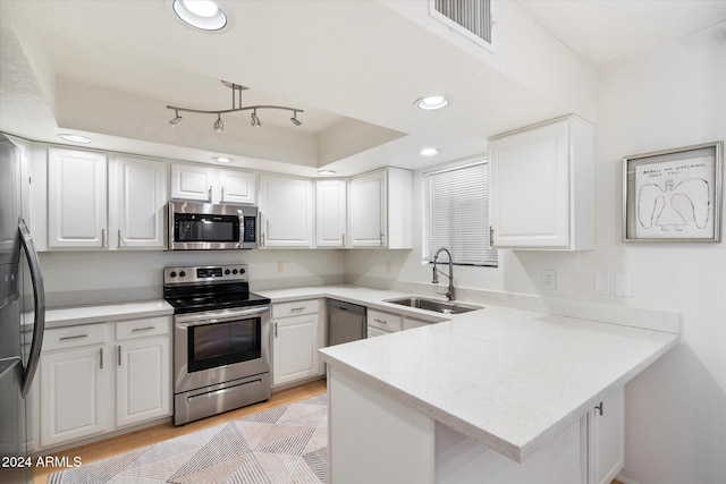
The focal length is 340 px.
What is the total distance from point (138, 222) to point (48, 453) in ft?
5.33

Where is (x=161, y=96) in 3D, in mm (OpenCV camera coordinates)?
(-1457, -1050, 2486)

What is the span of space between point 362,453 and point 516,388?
25.5 inches

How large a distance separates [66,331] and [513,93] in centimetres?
300

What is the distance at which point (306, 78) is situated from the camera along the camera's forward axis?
149 cm

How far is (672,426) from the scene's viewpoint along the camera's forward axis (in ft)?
5.89

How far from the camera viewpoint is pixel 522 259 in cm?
247

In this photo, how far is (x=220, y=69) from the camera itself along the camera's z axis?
1407mm

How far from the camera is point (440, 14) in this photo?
3.90 feet

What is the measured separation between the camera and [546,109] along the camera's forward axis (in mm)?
1820

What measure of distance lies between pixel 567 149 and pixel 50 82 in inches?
113

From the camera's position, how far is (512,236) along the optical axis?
2.15 m

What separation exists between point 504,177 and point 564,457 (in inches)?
59.3

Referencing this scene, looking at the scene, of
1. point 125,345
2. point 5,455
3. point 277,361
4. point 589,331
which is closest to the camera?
point 5,455

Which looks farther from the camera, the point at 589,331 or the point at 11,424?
the point at 589,331

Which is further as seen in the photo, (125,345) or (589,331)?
(125,345)

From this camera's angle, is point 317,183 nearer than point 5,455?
No

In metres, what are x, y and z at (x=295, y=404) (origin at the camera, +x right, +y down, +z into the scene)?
(-0.58, 1.39, 2.95)

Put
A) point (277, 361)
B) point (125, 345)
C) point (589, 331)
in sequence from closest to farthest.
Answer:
point (589, 331) < point (125, 345) < point (277, 361)

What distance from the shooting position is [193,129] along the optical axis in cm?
266

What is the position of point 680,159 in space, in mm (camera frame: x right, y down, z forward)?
(1601, -418, 1735)

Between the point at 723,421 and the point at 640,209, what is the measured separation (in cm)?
108

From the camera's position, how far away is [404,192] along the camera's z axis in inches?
133
